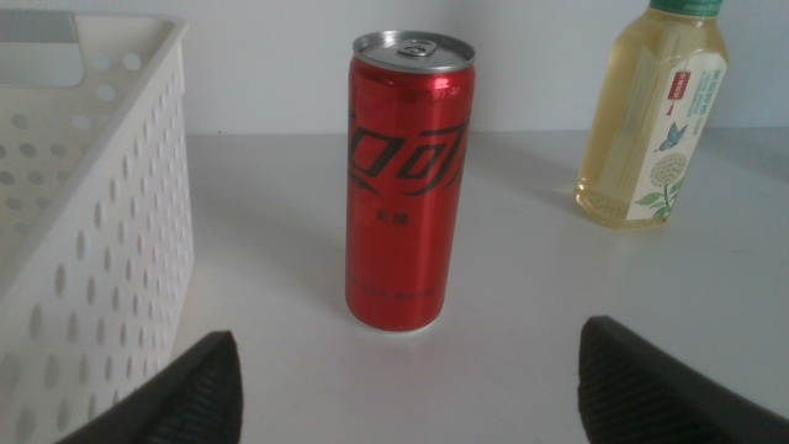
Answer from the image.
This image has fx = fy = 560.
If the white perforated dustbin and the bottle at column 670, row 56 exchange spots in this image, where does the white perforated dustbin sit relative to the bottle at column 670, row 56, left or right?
right
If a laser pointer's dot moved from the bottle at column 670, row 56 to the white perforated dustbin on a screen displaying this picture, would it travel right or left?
left
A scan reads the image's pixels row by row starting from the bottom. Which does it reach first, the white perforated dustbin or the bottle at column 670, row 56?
the white perforated dustbin
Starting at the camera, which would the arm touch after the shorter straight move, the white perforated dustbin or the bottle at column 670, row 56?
the white perforated dustbin
